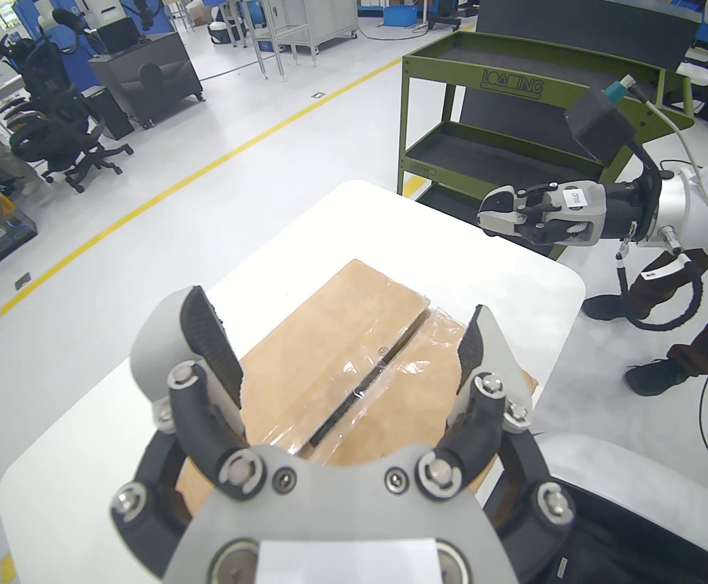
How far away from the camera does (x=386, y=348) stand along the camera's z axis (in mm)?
264

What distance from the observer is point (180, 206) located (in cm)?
179.5

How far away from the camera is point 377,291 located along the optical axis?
31.3 centimetres

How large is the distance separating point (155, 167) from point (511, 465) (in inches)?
113.36

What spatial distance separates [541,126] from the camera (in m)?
0.994

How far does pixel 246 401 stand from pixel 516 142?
50.30 inches

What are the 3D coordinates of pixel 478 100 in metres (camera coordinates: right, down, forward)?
(0.629, -0.908, 1.182)

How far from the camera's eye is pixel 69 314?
1.349 metres

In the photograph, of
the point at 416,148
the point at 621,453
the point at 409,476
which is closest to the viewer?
the point at 409,476

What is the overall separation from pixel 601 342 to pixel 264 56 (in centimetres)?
484.6

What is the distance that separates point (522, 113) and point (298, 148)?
5.133ft

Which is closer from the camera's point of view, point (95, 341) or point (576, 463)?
point (576, 463)

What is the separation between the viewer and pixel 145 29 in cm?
229.1

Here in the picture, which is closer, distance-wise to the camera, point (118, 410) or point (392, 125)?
point (118, 410)

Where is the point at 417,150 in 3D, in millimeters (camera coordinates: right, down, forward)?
(303, -587, 1061)

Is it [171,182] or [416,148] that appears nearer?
[416,148]

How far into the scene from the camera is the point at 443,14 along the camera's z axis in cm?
356.0

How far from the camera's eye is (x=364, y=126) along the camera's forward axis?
7.123 ft

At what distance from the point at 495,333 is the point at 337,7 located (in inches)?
190.58

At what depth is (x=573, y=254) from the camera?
1.259 meters

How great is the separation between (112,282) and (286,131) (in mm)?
1773

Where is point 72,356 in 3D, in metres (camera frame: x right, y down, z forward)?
(-1.319, 0.303, 1.199)

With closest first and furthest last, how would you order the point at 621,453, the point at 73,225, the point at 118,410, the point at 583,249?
the point at 118,410
the point at 621,453
the point at 583,249
the point at 73,225
